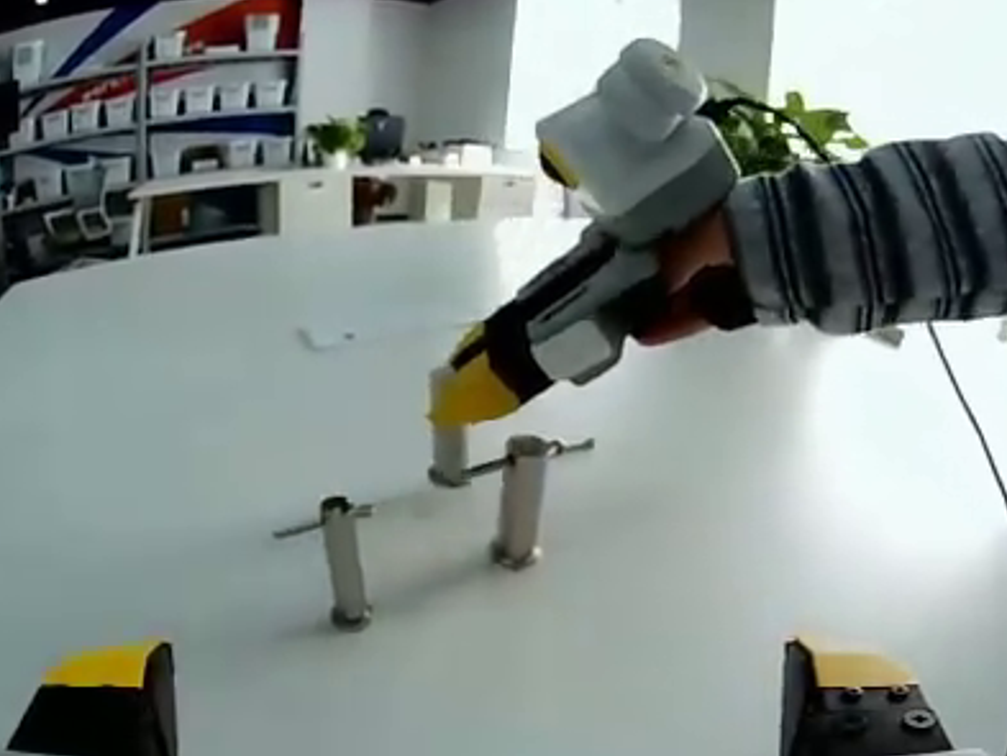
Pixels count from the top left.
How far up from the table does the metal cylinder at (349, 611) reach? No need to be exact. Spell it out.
sixty-three millimetres
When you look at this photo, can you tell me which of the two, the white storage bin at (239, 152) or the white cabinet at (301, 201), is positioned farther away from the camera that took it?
the white storage bin
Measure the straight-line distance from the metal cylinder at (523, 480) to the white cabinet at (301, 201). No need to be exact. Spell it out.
two thousand seven hundred forty-eight millimetres
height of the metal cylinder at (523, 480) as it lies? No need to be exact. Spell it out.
sixty-five millimetres
